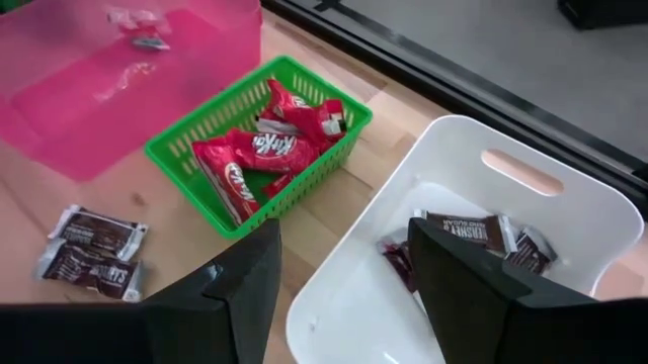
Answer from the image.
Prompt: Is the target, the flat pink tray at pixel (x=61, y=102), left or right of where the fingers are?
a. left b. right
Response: a

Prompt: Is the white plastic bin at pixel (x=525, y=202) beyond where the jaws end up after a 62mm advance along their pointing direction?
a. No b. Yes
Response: b

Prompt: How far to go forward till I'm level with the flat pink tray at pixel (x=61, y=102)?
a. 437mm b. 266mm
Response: b

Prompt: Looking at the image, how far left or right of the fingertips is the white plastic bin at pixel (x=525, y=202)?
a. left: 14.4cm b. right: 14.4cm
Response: b

